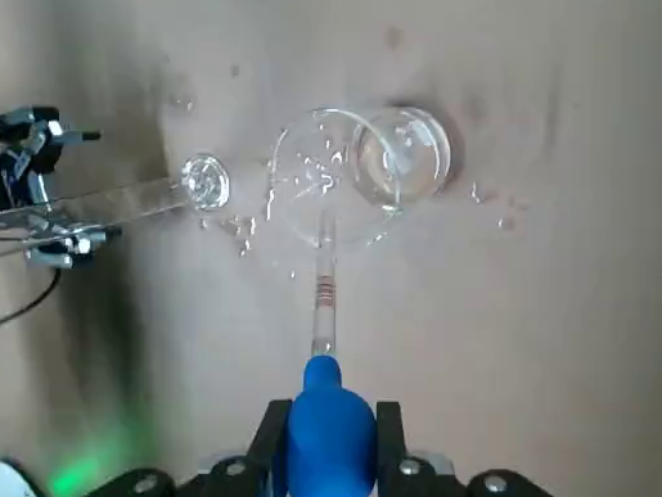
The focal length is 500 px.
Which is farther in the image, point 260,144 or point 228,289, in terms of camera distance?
point 228,289

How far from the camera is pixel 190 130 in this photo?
0.518 metres

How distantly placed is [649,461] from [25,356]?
0.855 metres

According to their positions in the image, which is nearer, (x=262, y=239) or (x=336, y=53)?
(x=336, y=53)

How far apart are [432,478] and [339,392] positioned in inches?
1.69

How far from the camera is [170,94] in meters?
0.517

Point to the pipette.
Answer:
(325, 288)

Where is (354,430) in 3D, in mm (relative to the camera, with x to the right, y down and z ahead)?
(6, 49, 132)

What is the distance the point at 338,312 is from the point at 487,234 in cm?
17.1

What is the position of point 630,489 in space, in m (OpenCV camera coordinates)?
(0.252, 0.204, 0.400)

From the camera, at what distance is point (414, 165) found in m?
0.343

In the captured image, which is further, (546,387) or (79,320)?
(79,320)

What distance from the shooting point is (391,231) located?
440 mm

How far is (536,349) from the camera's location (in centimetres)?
40.5

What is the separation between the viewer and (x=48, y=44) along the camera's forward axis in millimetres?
582

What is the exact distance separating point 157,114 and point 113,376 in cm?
38.5

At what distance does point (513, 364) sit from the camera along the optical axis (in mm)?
419

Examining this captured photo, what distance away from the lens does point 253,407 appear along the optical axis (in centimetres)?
59.2
